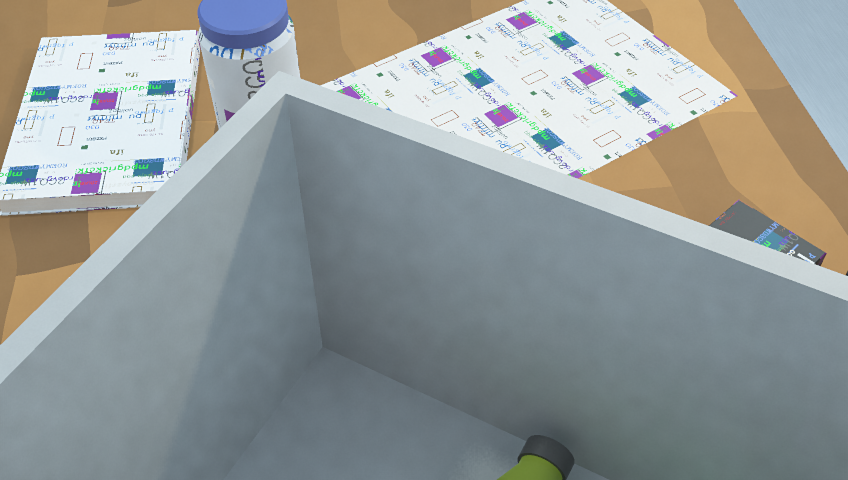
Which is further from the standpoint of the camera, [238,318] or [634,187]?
[634,187]

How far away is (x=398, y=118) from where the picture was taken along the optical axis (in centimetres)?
46.5

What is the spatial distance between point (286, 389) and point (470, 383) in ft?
0.395

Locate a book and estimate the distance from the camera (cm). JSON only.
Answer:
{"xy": [101, 122], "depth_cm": 76.9}

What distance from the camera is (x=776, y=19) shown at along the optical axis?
190.9cm

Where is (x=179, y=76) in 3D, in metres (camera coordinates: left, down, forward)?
(0.205, -0.137, 0.807)

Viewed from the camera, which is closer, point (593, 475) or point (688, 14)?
point (593, 475)

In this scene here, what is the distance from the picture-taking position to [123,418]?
0.453 metres

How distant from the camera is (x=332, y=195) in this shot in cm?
51.8

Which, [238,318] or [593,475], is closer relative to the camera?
[238,318]

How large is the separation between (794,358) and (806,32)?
1630 millimetres

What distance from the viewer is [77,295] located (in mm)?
394

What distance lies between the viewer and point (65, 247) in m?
0.704

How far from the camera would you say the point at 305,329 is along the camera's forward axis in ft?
1.986

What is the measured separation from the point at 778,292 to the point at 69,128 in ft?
1.873

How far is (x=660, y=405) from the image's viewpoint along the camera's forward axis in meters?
0.501

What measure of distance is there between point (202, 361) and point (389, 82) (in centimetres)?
39.0

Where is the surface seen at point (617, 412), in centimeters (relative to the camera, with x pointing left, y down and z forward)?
(-10.5, 9.4, 52.4)
